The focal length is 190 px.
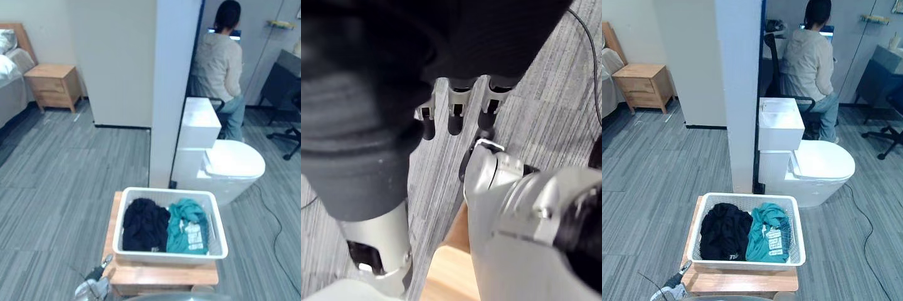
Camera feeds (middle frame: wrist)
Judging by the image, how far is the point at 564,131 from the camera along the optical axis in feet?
1.71

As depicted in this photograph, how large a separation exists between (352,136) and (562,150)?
57.5cm

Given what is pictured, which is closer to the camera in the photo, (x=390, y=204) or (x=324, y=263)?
(x=390, y=204)

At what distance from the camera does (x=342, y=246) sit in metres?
0.71

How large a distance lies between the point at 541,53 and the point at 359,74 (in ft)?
1.93

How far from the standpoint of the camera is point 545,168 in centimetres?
53.5

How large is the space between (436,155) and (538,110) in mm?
318

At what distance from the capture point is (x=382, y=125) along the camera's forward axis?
5.1 centimetres

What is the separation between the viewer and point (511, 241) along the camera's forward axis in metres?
0.10

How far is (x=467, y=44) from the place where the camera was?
0.07 meters

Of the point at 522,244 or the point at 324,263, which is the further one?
the point at 324,263

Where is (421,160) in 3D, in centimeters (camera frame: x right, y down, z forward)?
(-9.9, 3.2, 61.3)

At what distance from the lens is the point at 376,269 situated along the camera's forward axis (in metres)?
0.07

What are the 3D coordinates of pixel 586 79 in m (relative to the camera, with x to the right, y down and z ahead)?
(0.340, -0.180, 0.501)

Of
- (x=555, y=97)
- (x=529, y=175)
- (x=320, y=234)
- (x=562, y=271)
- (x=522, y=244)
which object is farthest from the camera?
(x=320, y=234)

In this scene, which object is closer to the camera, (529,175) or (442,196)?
(529,175)

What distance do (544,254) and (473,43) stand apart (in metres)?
0.09

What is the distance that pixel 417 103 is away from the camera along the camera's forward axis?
0.06 m

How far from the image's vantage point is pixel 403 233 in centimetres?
7.6

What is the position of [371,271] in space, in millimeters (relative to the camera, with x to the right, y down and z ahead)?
(-32, 49, 72)

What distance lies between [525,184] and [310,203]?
88.0cm

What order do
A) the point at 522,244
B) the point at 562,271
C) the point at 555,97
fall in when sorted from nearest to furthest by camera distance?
the point at 562,271, the point at 522,244, the point at 555,97

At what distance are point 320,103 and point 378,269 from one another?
66 millimetres
